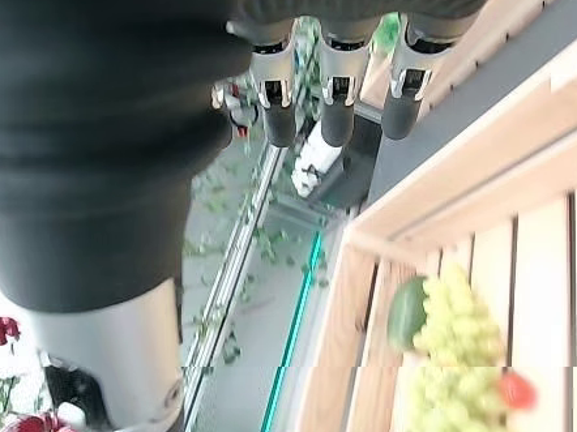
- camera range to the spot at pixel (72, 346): 70 millimeters
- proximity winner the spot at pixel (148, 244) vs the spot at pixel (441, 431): the spot at pixel (148, 244)
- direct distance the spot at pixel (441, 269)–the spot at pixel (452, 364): 174 millimeters
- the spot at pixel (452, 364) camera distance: 382 millimeters
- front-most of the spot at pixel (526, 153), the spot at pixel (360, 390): the spot at pixel (526, 153)
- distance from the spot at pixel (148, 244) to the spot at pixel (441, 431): 384 millimeters
